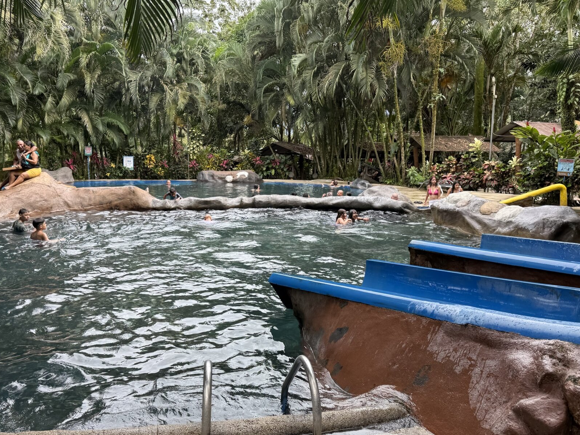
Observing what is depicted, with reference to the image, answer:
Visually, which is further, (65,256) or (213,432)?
(65,256)

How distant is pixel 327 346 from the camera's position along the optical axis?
4264 millimetres

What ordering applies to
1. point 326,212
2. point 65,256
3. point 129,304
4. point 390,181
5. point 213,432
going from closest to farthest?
point 213,432, point 129,304, point 65,256, point 326,212, point 390,181

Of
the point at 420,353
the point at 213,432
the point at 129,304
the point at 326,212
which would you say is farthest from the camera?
the point at 326,212

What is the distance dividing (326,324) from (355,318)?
0.52 meters

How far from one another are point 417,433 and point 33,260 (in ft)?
25.4

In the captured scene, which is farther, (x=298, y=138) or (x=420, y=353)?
(x=298, y=138)

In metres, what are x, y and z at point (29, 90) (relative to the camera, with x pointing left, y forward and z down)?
(12.52, 23.55, -6.09)

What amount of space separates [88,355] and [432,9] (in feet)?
68.9

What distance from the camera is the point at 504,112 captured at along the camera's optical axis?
31381 millimetres

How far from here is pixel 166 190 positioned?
23594 mm

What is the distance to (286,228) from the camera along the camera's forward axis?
40.2ft

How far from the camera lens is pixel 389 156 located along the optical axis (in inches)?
1067

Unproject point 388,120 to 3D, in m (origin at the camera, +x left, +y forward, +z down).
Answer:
(-5.10, 25.73, -5.05)

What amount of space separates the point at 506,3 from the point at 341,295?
61.0 feet

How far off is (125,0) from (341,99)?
80.1 ft

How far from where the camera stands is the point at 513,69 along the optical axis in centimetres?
2978

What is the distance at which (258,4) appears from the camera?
97.7ft

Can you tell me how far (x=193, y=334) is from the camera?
5.21 meters

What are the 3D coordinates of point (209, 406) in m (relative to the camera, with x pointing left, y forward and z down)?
(0.36, 2.19, 0.84)

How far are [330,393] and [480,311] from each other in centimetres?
128

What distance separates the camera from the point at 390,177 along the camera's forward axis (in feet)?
85.8

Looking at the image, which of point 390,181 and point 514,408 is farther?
point 390,181
